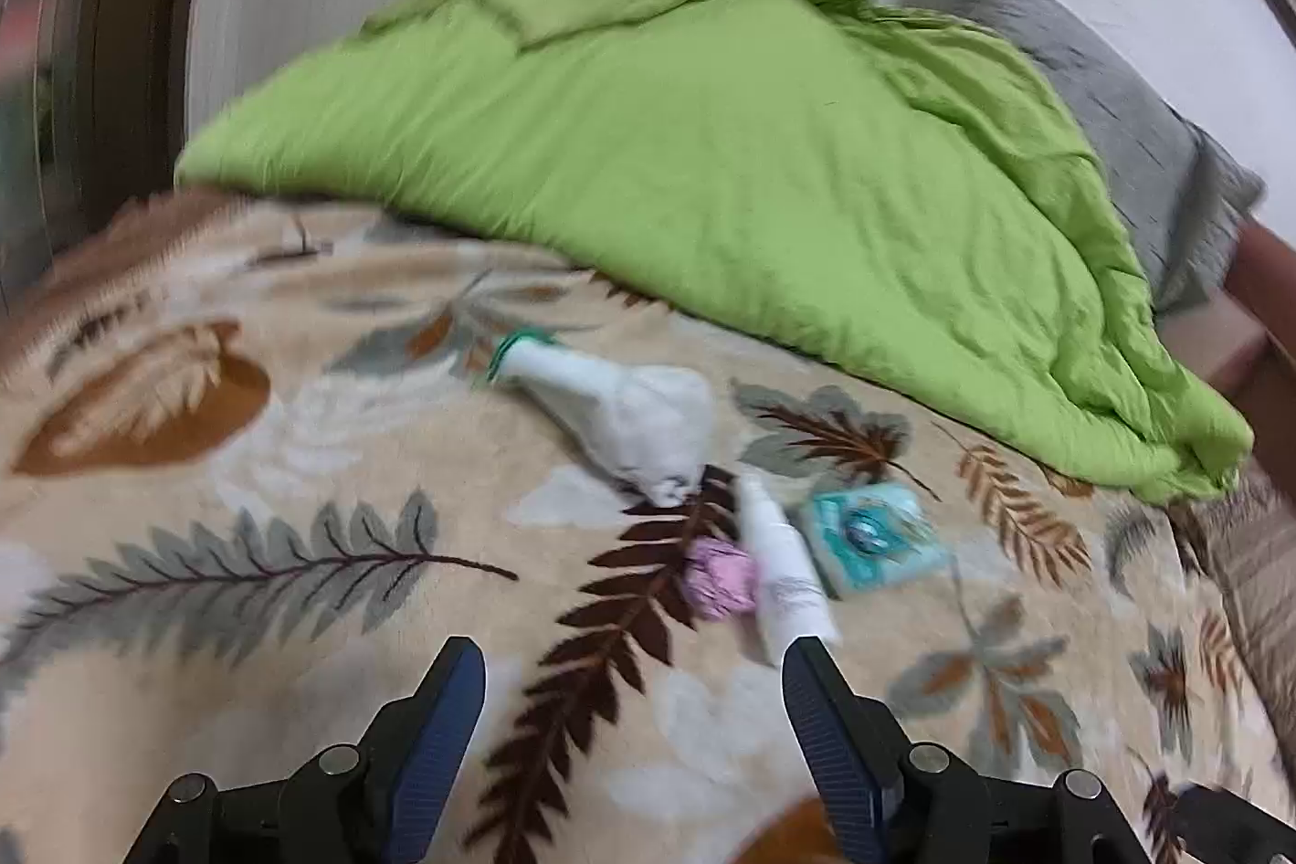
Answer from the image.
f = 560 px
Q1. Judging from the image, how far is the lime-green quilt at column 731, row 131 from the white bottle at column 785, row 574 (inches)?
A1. 14.5 inches.

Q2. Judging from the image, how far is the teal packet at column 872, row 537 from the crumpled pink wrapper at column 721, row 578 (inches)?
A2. 3.8 inches.

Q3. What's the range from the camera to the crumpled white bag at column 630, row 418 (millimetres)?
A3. 231 millimetres.

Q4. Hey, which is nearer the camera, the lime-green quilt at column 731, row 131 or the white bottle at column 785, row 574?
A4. The white bottle.

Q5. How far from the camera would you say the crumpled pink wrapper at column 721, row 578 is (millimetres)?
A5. 221 millimetres.

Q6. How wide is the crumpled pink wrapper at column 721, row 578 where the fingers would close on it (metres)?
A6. 0.030 metres.

